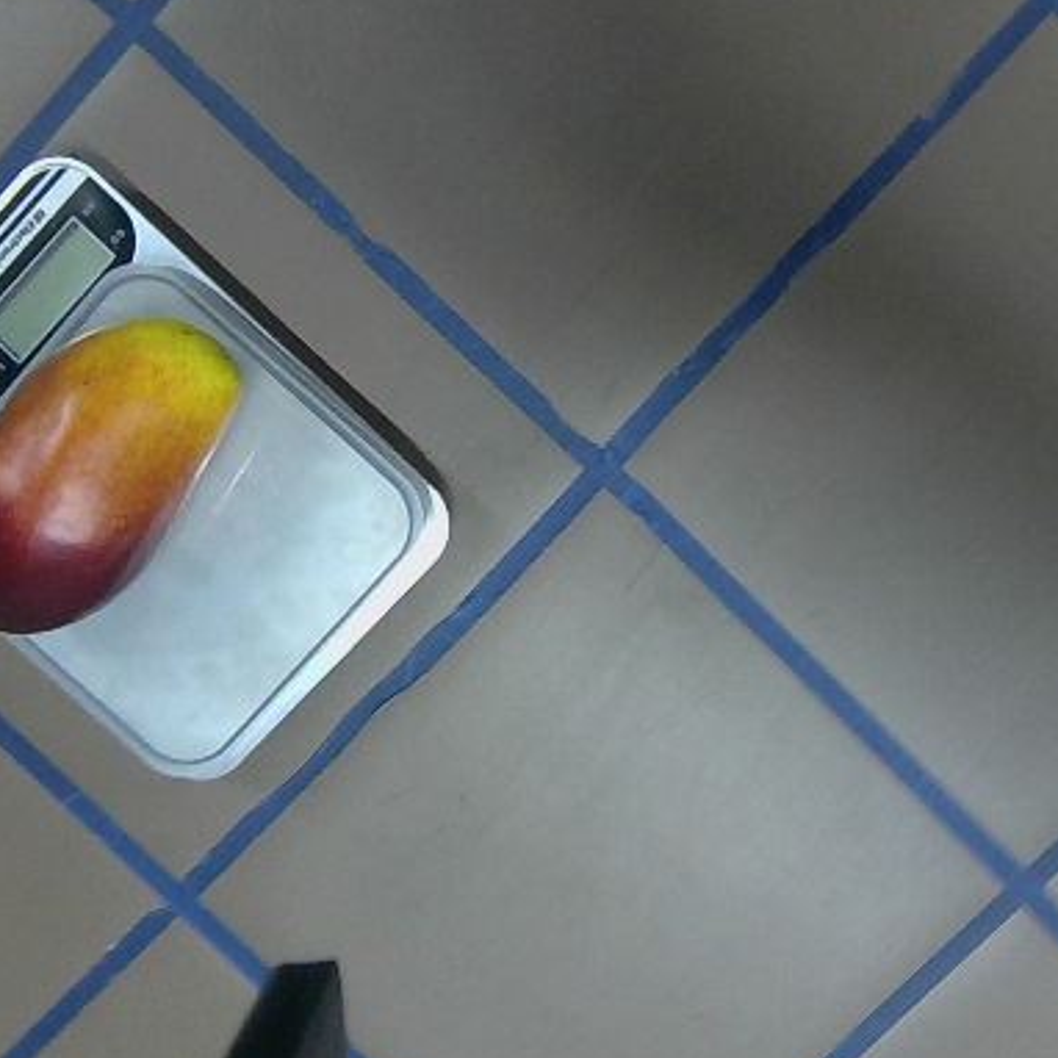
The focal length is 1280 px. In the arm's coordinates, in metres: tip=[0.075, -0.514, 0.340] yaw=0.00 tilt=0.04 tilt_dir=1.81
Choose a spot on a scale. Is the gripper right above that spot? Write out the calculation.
Scale: pixel (311, 524)
Going straight down, the gripper lands at: (670, 606)
Gap right in the image ≈ -0.128 m
Gap up in the image ≈ 0.038 m
Image right, in the arm's axes = (cos(yaw), sin(yaw)) = (cos(0.00), sin(0.00)) = (1.000, 0.000)
Image up, in the arm's axes = (-sin(yaw), cos(yaw)) = (0.000, 1.000)
Move = gap right × image right + gap up × image up = -0.128 × (1.000, 0.000) + 0.038 × (0.000, 1.000) = (-0.128, 0.038) m
New position = tip + move = (0.075, -0.514) + (-0.128, 0.038) = (-0.053, -0.476) m
Length of the move = √((-0.128)² + 0.038²) = 0.134 m
Lined up (within 0.02 m)? 0.134 ≥ 0.02, so no
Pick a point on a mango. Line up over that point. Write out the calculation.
Mango: pixel (65, 497)
Going straight down, the gripper lands at: (670, 606)
Gap right in the image ≈ -0.190 m
Gap up in the image ≈ 0.052 m
Image right, in the arm's axes = (cos(yaw), sin(yaw)) = (cos(0.00), sin(0.00)) = (1.000, 0.000)
Image up, in the arm's axes = (-sin(yaw), cos(yaw)) = (0.000, 1.000)
Move = gap right × image right + gap up × image up = -0.190 × (1.000, 0.000) + 0.052 × (0.000, 1.000) = (-0.190, 0.052) m
New position = tip + move = (0.075, -0.514) + (-0.190, 0.052) = (-0.115, -0.462) m
Length of the move = √((-0.190)² + 0.052²) = 0.197 m
Already lined up (within 0.02 m)? 0.197 ≥ 0.02, so no
